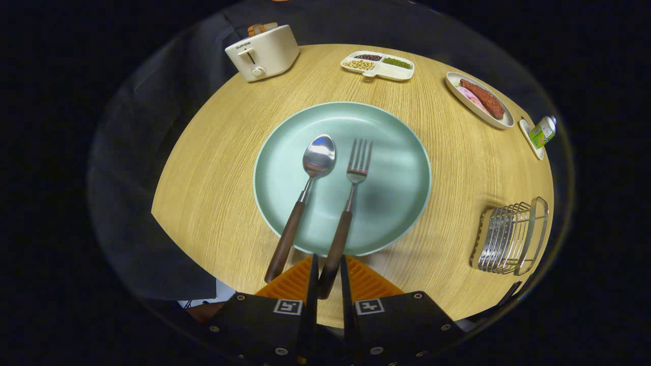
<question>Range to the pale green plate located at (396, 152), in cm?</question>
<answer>19.5 centimeters, roughly.</answer>
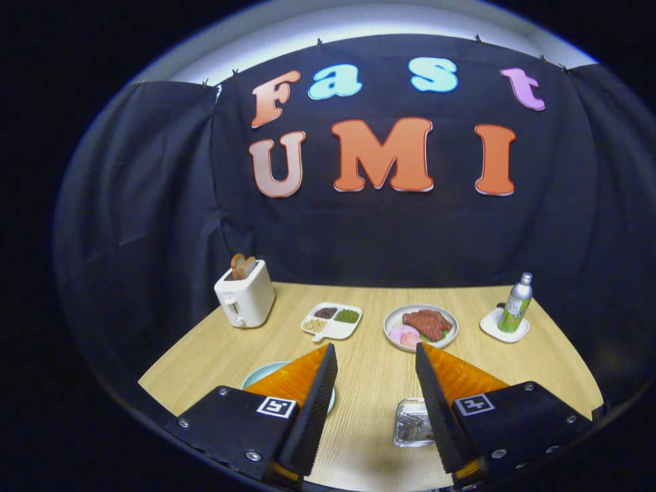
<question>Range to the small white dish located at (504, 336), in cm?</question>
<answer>38.5 centimeters, roughly.</answer>
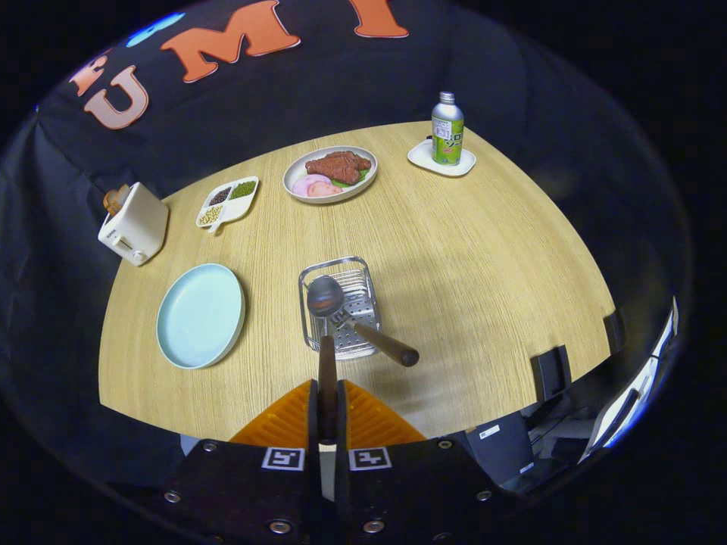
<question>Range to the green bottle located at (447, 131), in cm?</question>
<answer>36.4 centimeters, roughly.</answer>
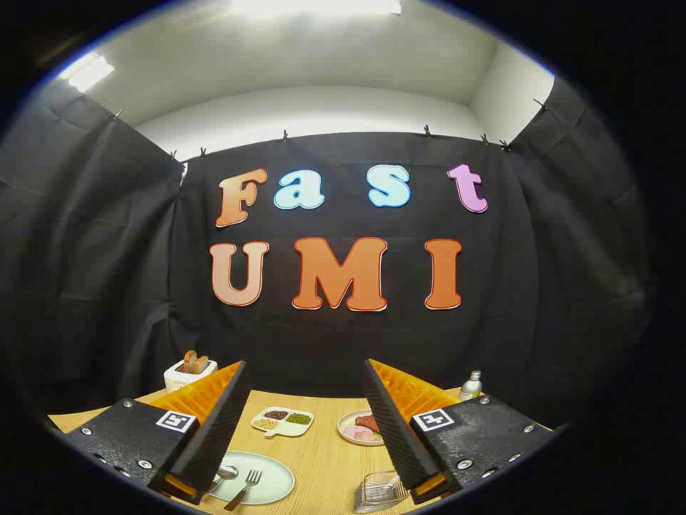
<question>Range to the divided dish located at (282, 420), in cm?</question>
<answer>49.1 centimeters, roughly.</answer>
